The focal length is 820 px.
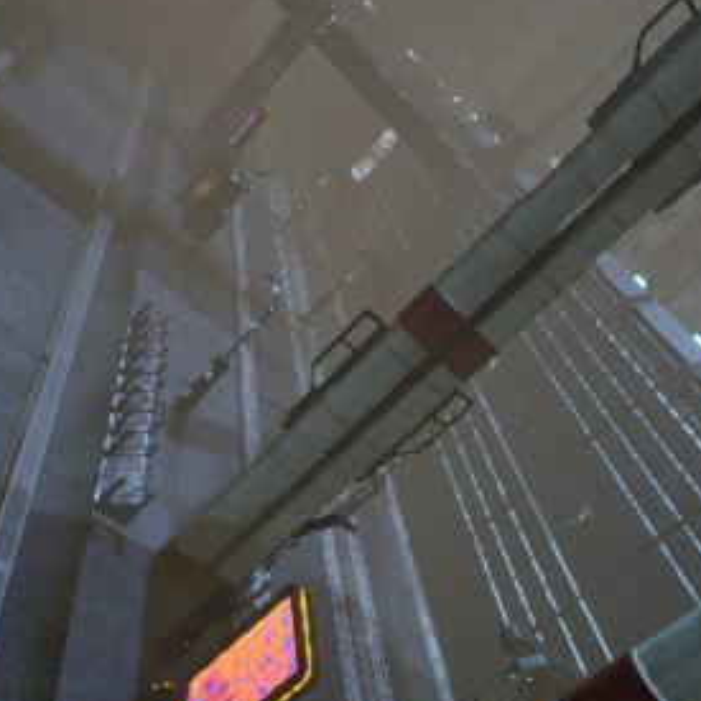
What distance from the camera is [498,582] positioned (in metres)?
29.2

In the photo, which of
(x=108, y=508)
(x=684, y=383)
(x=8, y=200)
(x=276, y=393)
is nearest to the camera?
(x=108, y=508)

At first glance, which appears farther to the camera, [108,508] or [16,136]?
[16,136]

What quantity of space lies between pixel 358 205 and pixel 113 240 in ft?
102

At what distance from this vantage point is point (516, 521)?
1209 inches

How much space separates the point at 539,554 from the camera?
28.6 meters

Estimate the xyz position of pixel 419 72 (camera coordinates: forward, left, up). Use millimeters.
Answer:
(76683, -6060, 23042)

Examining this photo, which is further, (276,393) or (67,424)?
(276,393)

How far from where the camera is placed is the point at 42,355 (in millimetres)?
26793

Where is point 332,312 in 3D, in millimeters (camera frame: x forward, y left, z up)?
(53816, 1100, 2035)

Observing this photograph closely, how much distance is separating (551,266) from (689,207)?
46624 millimetres

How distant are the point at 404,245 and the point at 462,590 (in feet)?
94.7

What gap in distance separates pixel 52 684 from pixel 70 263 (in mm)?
20690

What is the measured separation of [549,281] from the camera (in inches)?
709

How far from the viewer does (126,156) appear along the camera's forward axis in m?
46.1

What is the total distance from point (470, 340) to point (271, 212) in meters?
44.2

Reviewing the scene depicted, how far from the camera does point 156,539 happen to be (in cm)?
2180

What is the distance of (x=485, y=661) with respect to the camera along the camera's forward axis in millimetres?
27413

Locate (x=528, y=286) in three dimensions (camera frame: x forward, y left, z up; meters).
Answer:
(18.00, -3.84, 1.23)

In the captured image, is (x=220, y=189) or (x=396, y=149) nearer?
(x=220, y=189)

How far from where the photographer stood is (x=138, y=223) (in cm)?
4032

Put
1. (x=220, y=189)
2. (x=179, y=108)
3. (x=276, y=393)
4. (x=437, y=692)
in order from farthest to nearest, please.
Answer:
(x=179, y=108) > (x=220, y=189) > (x=276, y=393) > (x=437, y=692)

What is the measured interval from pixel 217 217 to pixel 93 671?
26.8 meters
